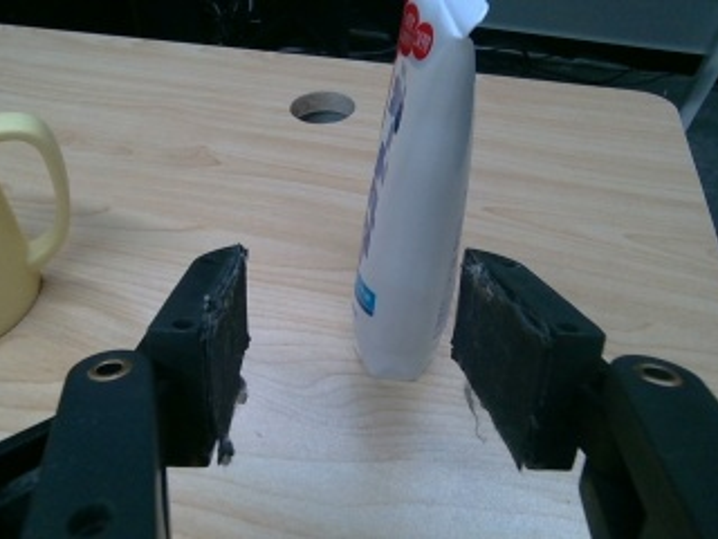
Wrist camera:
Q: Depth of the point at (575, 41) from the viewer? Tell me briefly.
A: Roughly 1671 millimetres from the viewpoint.
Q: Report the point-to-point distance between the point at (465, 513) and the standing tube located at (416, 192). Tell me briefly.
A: Straight line: 124 millimetres.
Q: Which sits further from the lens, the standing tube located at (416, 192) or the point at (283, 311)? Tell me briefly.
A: The more distant is the point at (283, 311).
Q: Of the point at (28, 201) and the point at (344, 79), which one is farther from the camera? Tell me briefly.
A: Farther: the point at (344, 79)
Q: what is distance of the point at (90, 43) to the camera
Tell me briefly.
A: 455 millimetres.
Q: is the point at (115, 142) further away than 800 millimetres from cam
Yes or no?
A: no
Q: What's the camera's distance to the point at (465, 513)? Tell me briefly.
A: It's roughly 179 millimetres from the lens.
